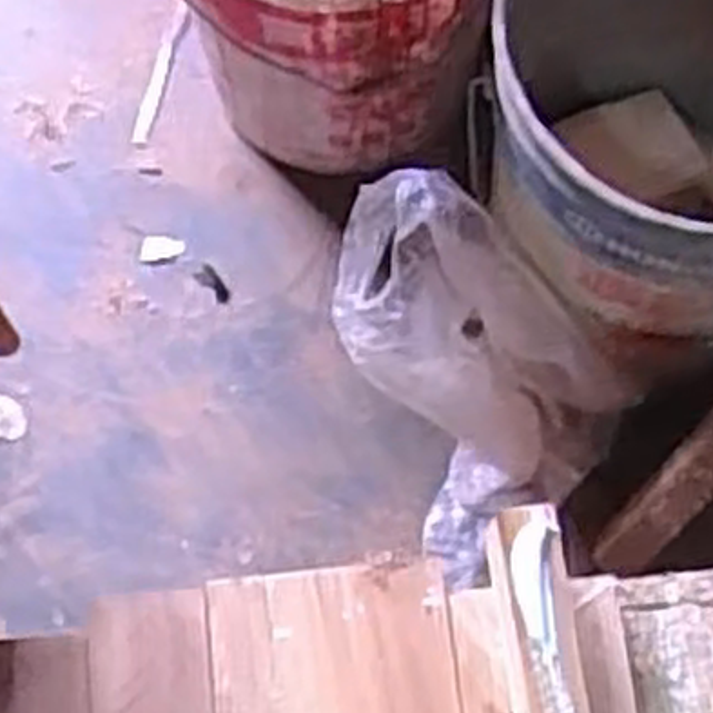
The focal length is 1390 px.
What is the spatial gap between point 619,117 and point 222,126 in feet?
1.35

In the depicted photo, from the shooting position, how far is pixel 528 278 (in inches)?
43.59

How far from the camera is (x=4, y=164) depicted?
142.3 cm

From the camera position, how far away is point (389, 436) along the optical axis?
1.26m

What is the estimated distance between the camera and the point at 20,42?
4.850ft

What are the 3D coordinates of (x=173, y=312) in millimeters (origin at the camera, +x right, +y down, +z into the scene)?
(-173, -41, 1336)

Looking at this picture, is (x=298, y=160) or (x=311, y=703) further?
(x=298, y=160)

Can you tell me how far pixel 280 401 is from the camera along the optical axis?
1287mm

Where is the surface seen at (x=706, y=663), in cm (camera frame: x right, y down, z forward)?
(13.5, 11.8, 52.7)

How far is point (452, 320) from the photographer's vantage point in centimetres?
113.8

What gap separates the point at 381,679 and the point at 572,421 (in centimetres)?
71.0

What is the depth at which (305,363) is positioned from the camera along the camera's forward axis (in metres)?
1.30

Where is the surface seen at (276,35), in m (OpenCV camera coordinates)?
(-0.066, -0.265, 1.178)

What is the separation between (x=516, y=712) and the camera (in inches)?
19.84

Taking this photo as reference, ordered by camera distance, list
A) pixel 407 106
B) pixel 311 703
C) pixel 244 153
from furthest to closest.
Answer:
pixel 244 153 > pixel 407 106 > pixel 311 703

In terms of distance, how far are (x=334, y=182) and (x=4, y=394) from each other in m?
0.38

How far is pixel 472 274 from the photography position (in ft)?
3.63

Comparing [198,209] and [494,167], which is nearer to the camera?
[494,167]

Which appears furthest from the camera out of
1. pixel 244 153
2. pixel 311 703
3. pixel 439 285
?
pixel 244 153

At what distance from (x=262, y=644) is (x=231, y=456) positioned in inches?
30.38

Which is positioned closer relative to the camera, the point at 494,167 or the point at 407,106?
the point at 494,167

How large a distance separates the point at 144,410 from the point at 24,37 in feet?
1.47

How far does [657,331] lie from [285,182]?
1.423 ft
